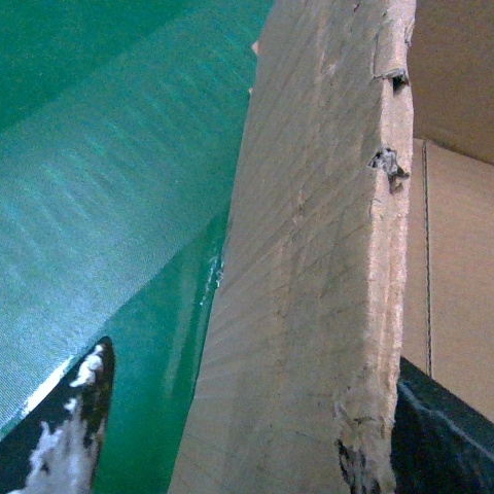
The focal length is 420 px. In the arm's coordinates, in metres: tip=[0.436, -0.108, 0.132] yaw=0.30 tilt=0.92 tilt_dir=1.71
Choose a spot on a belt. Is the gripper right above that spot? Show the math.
Belt: at (16, 206)
Spot straight below the gripper: (164, 393)
Gap right in the picture ≈ -0.100 m
Gap up in the picture ≈ 0.121 m
Picture right, in the arm's axes = (cos(yaw), sin(yaw)) = (cos(0.30), sin(0.30)) = (0.955, 0.296)
Picture up, in the arm's axes = (-sin(yaw), cos(yaw)) = (-0.296, 0.955)
Move = gap right × picture right + gap up × picture up = -0.100 × (0.955, 0.296) + 0.121 × (-0.296, 0.955) = (-0.131, 0.086) m
Goal = tip + move = (0.436, -0.108) + (-0.131, 0.086) = (0.305, -0.022) m
Length of the move = √((-0.131)² + 0.086²) = 0.157 m
Lined up (within 0.02 m)? 0.157 ≥ 0.02, so no
